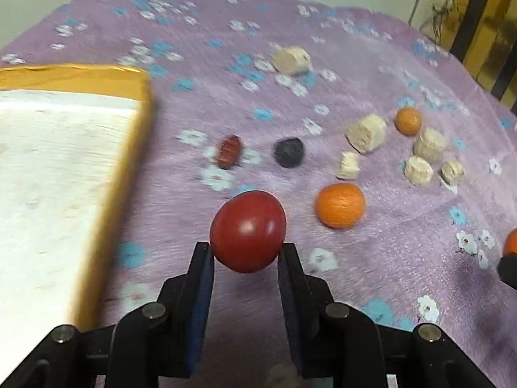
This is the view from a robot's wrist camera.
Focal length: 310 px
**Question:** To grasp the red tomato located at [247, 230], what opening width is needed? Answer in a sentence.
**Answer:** Width-wise, the red tomato located at [247, 230] comes in at 2.7 cm.

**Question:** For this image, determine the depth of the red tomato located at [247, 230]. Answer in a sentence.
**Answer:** The distance from the camera to the red tomato located at [247, 230] is 10.3 cm.

